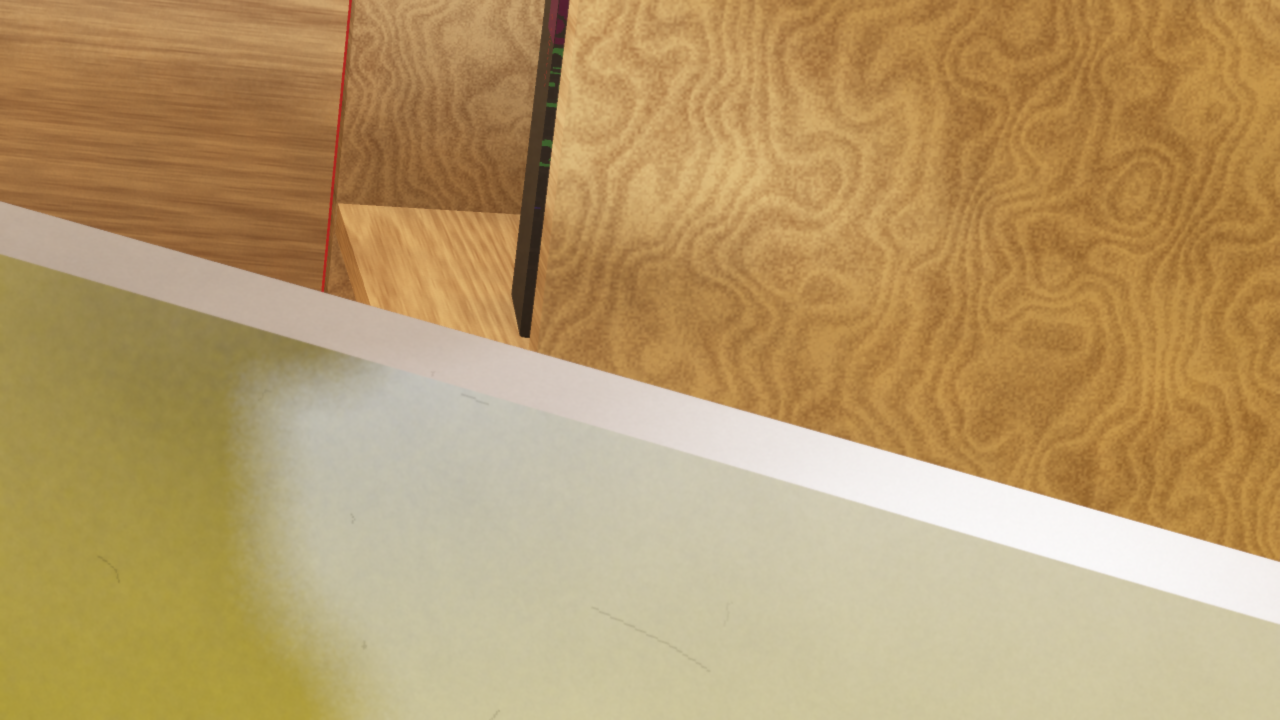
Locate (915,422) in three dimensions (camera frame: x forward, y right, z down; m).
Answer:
(0.759, 0.061, 0.014)

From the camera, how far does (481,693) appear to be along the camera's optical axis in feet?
1.552

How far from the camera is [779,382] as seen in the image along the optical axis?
2.458 ft

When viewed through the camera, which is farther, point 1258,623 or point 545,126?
point 545,126

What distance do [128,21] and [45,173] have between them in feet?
0.188

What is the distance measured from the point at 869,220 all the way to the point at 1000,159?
0.031 m

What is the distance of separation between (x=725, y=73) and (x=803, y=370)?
71 millimetres

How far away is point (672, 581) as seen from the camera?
0.455 metres

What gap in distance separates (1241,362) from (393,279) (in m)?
0.337

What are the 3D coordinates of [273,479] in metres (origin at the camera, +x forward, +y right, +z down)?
(0.479, -0.052, 0.017)

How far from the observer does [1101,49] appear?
2.413ft

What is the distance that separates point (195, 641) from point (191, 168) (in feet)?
2.018

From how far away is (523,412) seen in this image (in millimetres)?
458

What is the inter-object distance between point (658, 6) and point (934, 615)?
11.69 inches

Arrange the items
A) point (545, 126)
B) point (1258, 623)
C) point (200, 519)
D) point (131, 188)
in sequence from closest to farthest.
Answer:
point (1258, 623) → point (200, 519) → point (545, 126) → point (131, 188)

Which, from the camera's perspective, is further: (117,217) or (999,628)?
(117,217)

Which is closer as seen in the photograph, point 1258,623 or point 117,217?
point 1258,623

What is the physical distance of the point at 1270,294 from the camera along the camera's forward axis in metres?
0.764

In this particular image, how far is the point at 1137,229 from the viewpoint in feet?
2.467

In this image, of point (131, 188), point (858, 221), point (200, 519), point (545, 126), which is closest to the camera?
point (200, 519)

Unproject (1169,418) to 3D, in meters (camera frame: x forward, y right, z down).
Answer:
(0.770, 0.120, 0.013)

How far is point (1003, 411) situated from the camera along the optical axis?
0.762 m

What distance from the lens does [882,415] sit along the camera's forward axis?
2.483 ft
